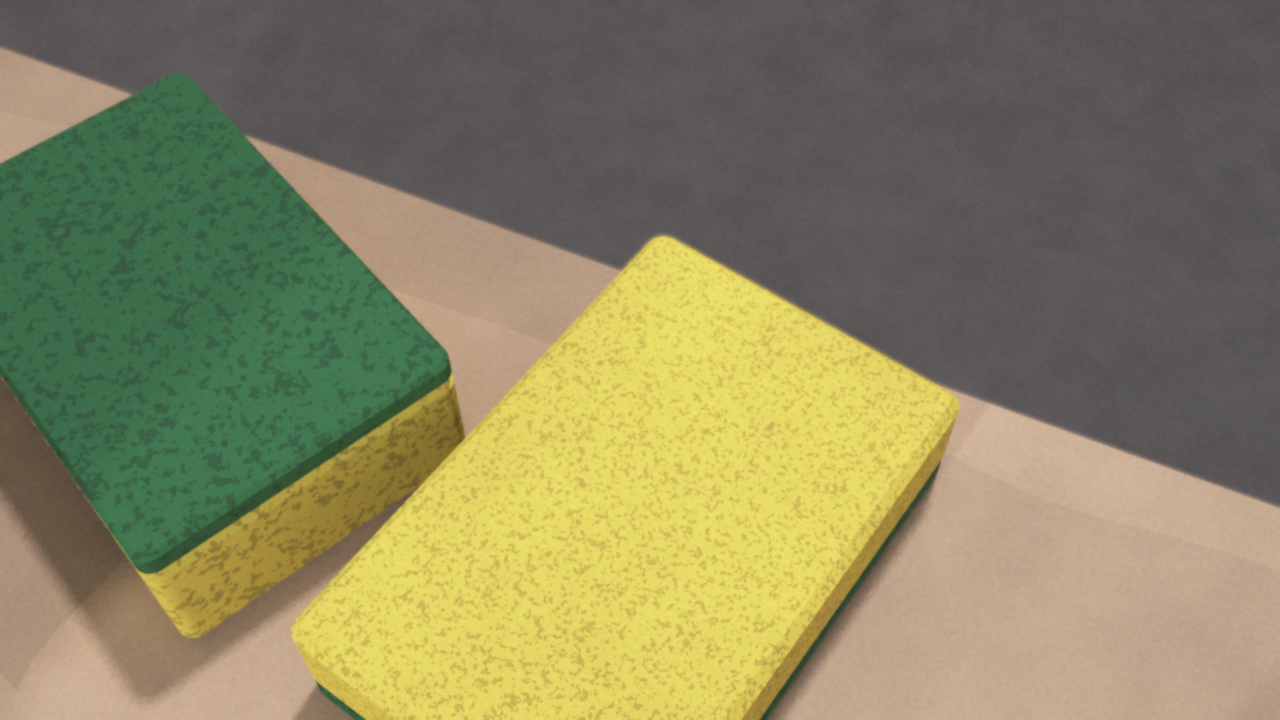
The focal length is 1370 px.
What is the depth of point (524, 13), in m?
1.558
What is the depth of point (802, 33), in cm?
153.8
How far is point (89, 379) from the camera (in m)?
0.246
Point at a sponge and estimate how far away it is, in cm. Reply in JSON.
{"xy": [639, 517], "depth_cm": 23.8}
